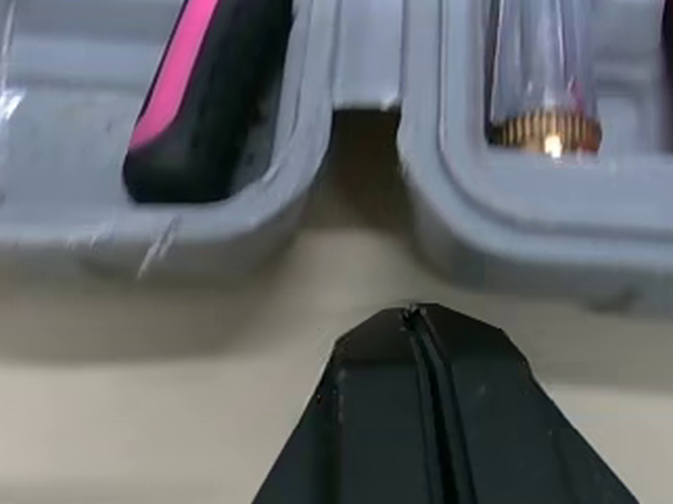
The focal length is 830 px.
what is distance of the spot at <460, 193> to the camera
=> 0.088 m
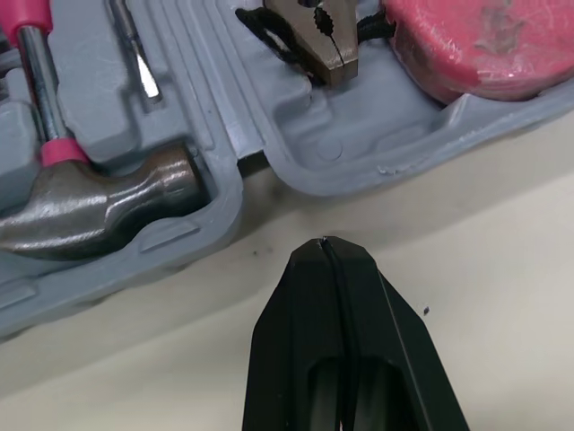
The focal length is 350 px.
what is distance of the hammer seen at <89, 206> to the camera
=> 0.095 m
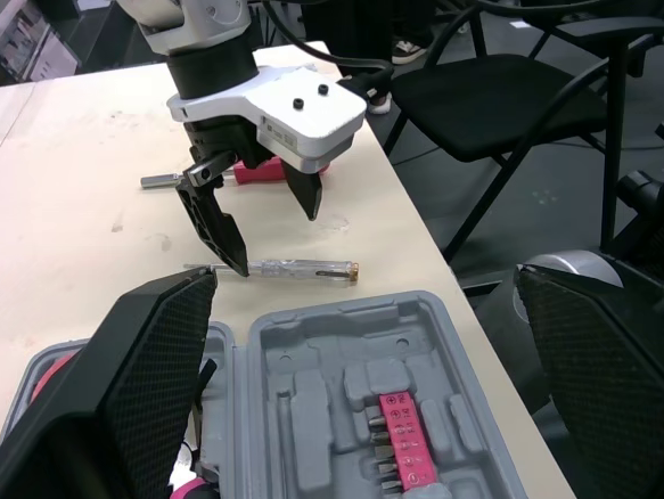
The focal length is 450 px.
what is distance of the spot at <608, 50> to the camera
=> 0.851 m
